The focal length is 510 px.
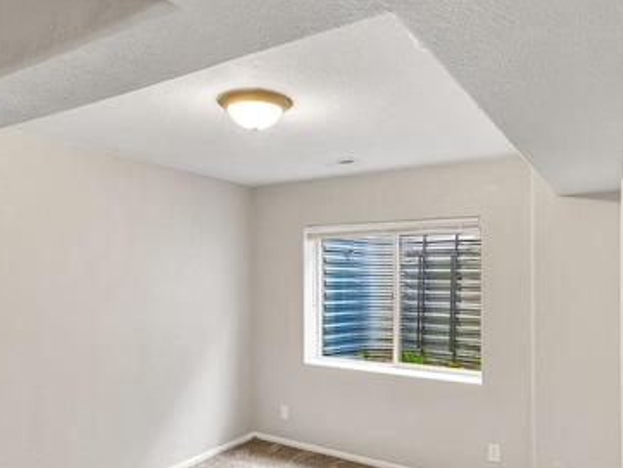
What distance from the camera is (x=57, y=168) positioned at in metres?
3.21

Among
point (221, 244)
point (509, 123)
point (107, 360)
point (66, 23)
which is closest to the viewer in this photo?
point (66, 23)

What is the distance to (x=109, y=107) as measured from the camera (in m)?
2.58

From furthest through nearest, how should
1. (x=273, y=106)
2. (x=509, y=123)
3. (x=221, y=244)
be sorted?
(x=221, y=244)
(x=273, y=106)
(x=509, y=123)

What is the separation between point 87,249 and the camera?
3320 millimetres

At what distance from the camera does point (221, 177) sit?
14.2 ft

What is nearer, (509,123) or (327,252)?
(509,123)

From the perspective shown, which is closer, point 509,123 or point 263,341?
point 509,123

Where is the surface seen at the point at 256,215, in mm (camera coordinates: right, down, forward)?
(-508, -157, 4782)

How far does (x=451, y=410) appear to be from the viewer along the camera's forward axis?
145 inches

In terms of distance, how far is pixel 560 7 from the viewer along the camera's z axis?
38.3 inches

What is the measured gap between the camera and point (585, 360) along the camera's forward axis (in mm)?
3162

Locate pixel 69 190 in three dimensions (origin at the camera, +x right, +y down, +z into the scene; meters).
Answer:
(-1.51, -0.26, 3.26)

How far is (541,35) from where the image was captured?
3.56ft

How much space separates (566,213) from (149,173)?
2.87 meters

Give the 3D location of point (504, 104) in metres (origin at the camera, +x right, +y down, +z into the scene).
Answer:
(0.56, -0.37, 1.53)

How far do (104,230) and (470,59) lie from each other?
2853 millimetres

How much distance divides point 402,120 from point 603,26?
5.69 feet

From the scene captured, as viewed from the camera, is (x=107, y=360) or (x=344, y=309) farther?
(x=344, y=309)

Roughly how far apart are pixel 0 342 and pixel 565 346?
11.1 ft

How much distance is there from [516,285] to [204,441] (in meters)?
2.71

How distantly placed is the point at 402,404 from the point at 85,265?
251cm

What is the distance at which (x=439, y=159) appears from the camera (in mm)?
3698
